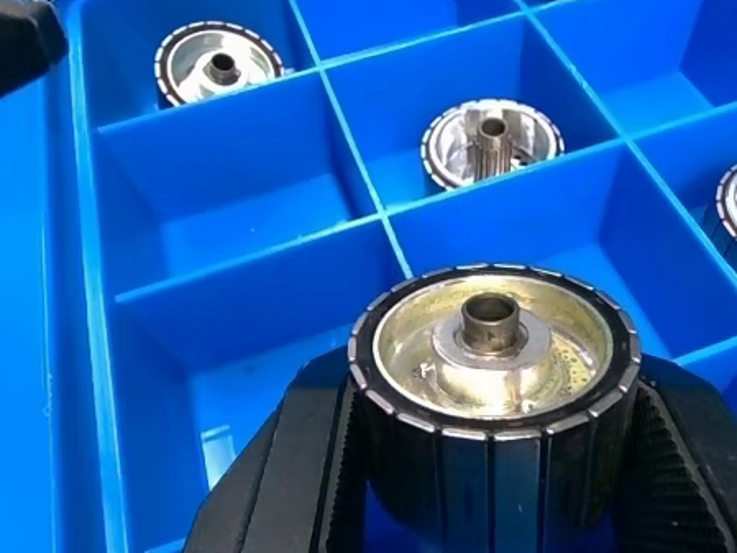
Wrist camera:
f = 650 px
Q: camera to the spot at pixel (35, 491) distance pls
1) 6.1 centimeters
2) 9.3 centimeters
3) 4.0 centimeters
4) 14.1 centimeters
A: 2
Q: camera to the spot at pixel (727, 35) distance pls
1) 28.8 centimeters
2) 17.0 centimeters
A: 2
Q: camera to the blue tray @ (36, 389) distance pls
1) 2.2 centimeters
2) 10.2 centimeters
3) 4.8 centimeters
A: 2
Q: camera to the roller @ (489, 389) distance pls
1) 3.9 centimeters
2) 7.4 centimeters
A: 2
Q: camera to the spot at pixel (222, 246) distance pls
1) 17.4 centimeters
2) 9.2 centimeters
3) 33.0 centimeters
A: 1
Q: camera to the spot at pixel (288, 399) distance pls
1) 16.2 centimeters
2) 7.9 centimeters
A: 2
